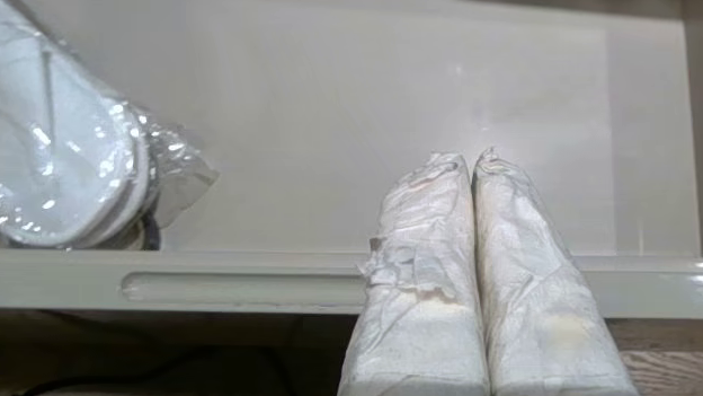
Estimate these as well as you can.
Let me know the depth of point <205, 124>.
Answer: Roughly 53.5 centimetres from the viewpoint.
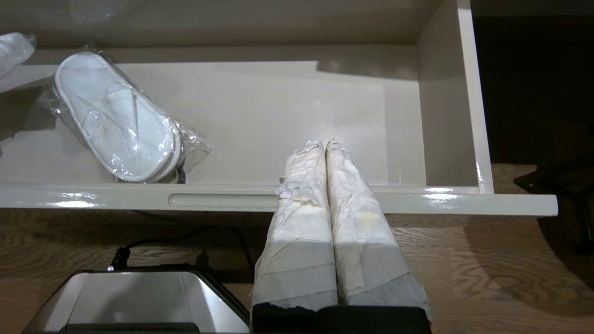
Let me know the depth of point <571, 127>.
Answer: Roughly 93.8 centimetres from the viewpoint.
